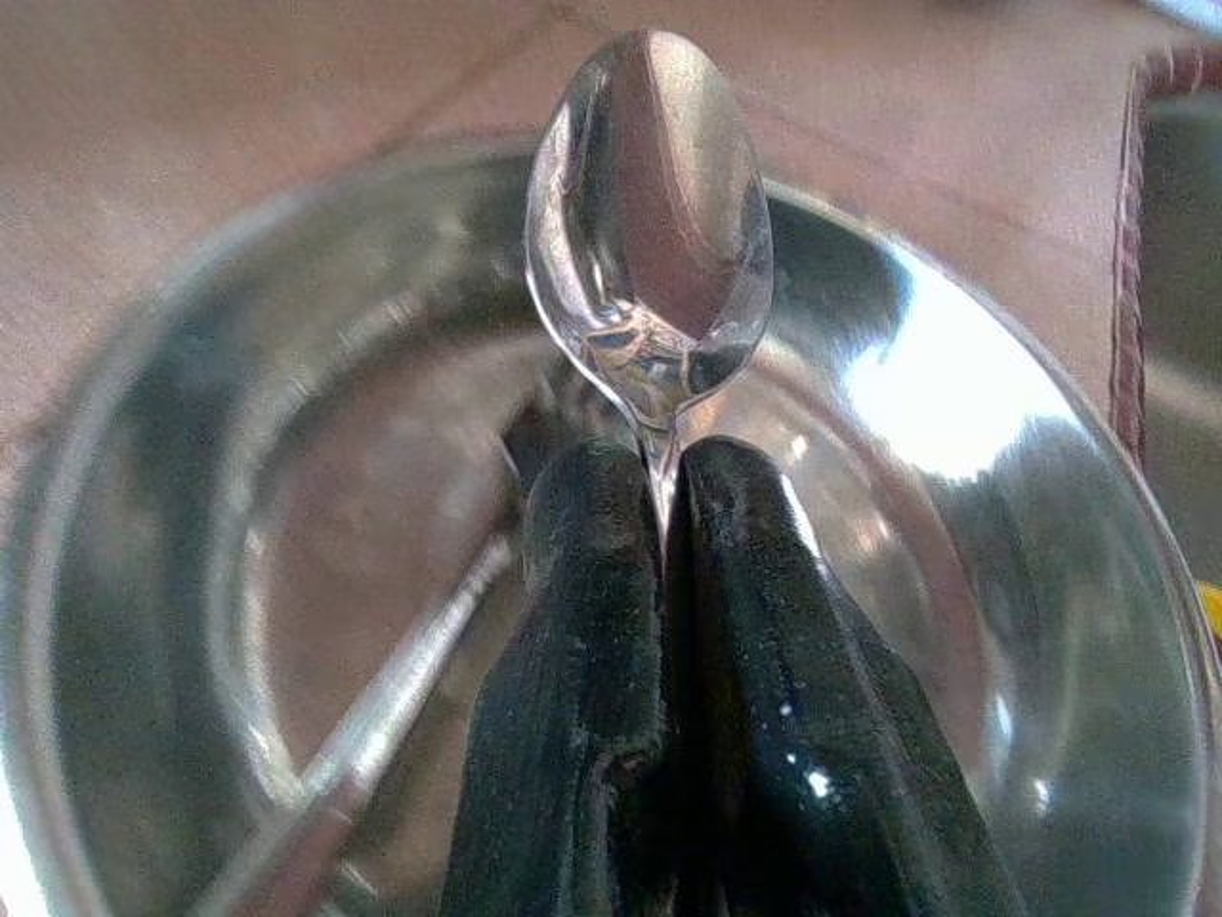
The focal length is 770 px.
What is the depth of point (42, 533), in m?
0.111
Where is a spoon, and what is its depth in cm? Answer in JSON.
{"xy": [617, 151], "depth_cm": 11.7}
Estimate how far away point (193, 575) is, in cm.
11.9
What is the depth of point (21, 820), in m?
0.092
